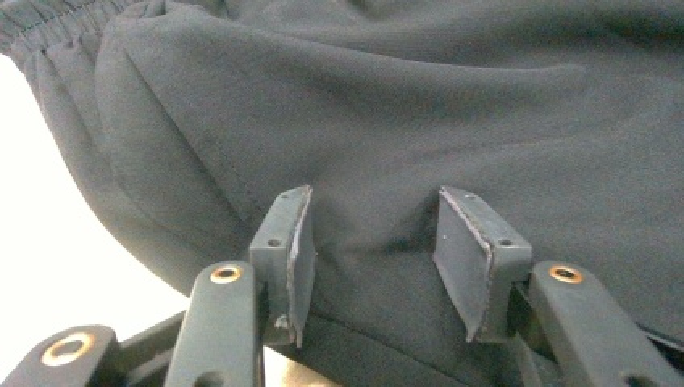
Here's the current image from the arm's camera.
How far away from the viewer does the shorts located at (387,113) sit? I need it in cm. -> 16.2 centimetres.
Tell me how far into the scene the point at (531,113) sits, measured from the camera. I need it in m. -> 0.165 metres.
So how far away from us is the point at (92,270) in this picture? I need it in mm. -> 119 millimetres.
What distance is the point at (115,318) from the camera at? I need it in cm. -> 11.1 centimetres.
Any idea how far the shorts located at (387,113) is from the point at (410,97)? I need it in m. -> 0.013 metres.
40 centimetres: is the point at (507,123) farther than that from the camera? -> No.
